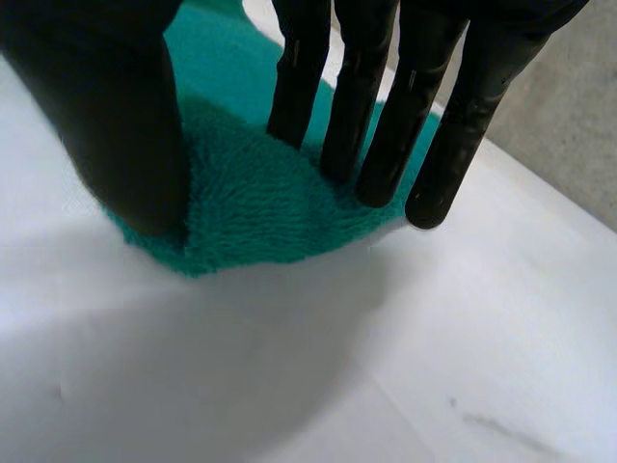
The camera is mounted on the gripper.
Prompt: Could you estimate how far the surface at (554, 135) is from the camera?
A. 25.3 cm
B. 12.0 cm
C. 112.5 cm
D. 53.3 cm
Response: D

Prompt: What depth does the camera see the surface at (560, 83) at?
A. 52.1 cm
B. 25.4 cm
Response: A

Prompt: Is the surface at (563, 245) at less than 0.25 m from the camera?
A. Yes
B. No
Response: B

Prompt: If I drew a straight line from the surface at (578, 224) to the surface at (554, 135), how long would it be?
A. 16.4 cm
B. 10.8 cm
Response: A

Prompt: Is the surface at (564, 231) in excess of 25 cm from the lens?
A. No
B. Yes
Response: B

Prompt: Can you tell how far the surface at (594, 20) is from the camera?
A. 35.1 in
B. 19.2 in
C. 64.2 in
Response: B

